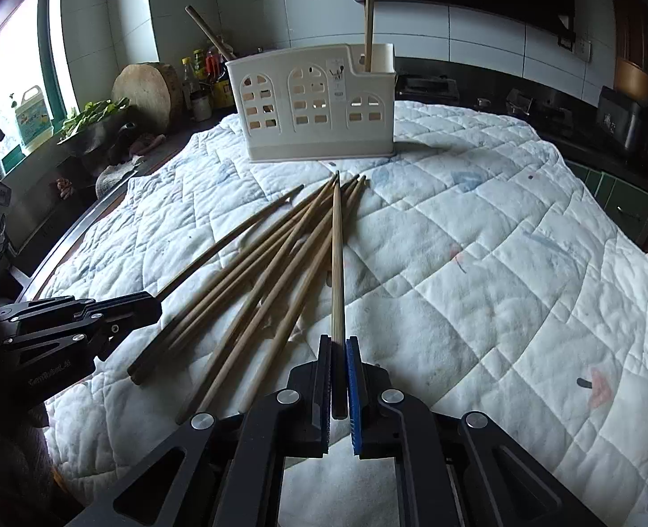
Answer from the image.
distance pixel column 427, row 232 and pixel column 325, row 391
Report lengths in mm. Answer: 161 millimetres
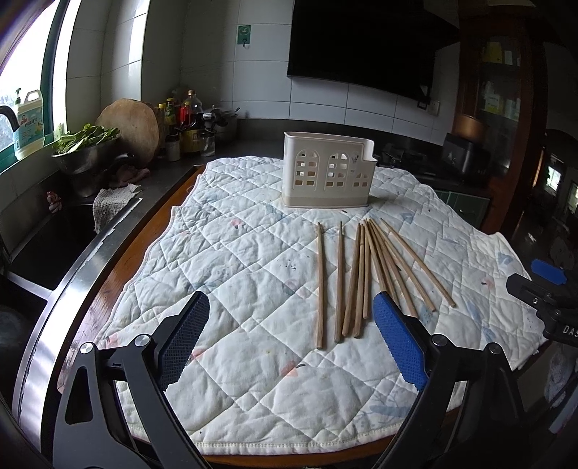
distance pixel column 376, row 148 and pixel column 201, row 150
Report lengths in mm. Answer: 1006 millimetres
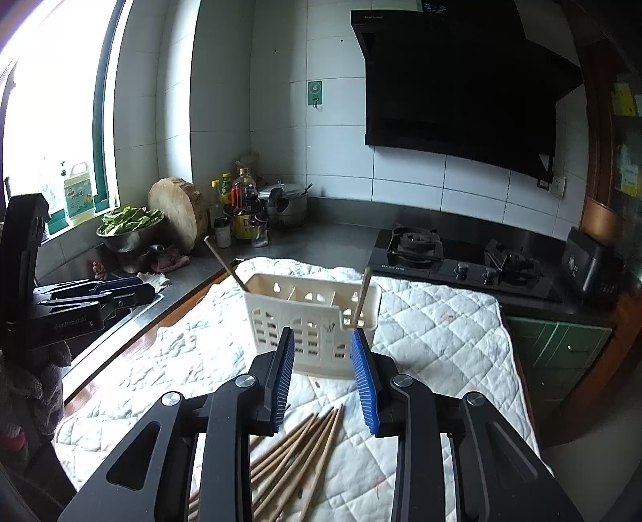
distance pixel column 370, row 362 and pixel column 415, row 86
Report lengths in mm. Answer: 1066 millimetres
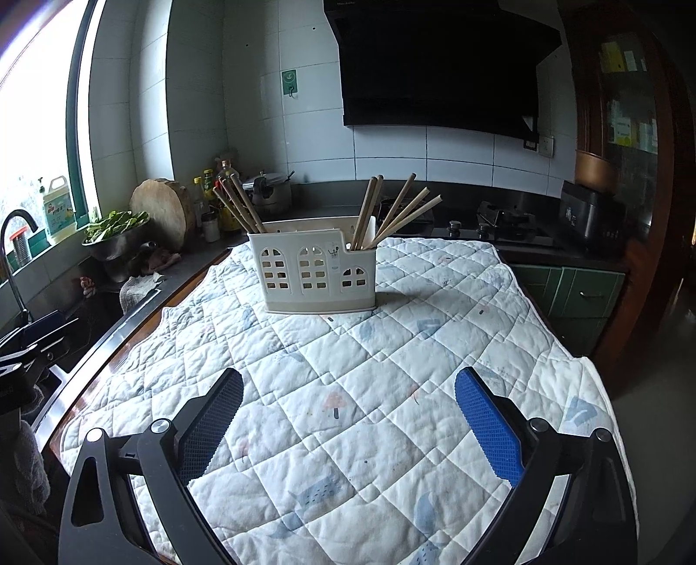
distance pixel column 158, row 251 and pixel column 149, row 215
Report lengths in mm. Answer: 135 millimetres
